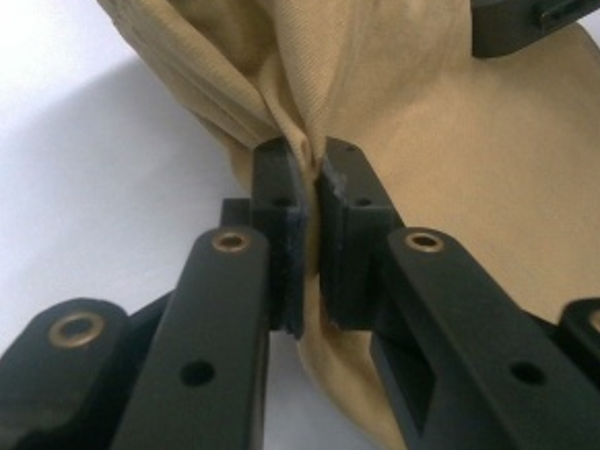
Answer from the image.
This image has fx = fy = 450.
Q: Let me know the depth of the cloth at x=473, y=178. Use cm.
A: approximately 16.3 centimetres
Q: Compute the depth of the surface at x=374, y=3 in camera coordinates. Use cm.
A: approximately 11.9 centimetres
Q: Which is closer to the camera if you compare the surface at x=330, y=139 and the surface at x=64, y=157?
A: the surface at x=330, y=139
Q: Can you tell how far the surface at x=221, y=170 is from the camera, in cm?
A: approximately 15.2 centimetres
